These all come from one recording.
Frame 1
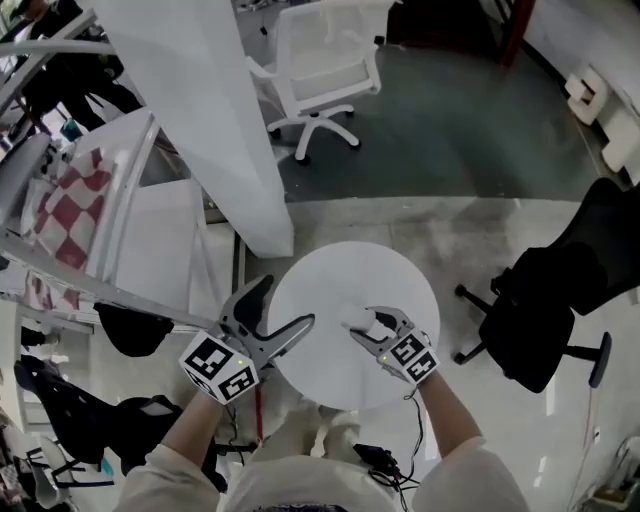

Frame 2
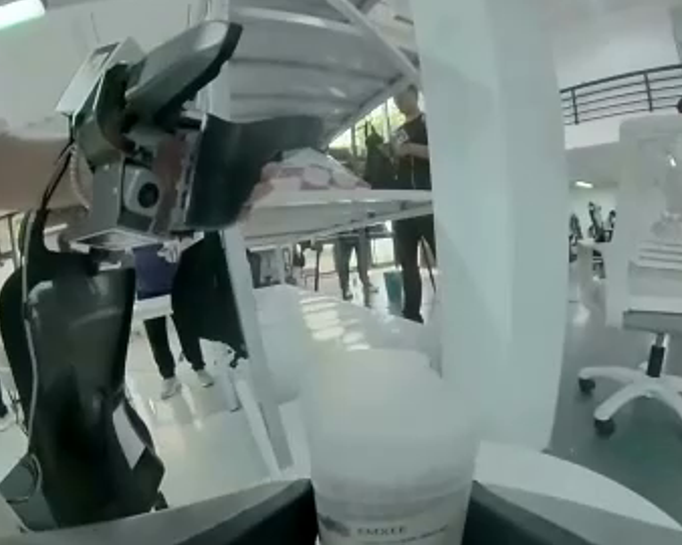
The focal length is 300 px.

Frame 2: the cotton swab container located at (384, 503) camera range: 65 mm
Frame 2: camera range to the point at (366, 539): 67 mm
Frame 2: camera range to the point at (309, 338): 1033 mm
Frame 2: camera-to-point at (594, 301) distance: 775 mm
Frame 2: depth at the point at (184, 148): 229 mm
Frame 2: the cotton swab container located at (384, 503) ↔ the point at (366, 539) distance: 17 mm
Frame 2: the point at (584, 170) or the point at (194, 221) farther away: the point at (584, 170)
